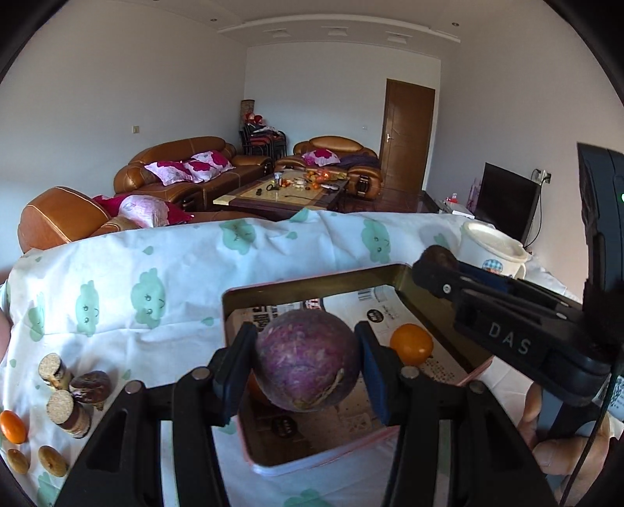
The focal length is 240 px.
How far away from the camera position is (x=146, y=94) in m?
1.733

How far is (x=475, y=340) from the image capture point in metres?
0.077

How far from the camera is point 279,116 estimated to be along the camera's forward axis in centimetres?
376.1

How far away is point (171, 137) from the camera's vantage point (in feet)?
7.901

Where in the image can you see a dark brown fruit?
(92, 386)

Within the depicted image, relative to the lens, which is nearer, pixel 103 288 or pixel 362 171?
pixel 103 288

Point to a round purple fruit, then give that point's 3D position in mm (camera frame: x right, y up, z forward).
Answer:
[308, 361], at (1, -35, 85)

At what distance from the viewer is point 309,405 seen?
0.084 meters

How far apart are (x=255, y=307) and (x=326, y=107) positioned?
441.0 centimetres

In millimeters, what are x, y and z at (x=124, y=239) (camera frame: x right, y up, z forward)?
(-223, 34, 231)

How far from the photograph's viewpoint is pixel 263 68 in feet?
10.795

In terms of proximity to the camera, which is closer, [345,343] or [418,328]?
[345,343]

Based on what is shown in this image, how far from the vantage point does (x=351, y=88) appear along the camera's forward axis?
3.281 metres

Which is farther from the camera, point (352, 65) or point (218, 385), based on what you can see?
point (352, 65)

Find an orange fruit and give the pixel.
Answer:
(13,427)

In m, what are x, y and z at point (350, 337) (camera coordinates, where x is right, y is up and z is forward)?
(0.019, -0.030, 0.098)

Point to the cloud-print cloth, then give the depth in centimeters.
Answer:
(156, 265), 22.6 centimeters

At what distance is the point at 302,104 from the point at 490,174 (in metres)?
3.442

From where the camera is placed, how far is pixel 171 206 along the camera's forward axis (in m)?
1.250

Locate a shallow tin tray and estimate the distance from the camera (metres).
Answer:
[312, 283], 0.227 metres

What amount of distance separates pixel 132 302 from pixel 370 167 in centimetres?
351.1

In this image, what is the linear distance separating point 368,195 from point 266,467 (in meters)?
3.409
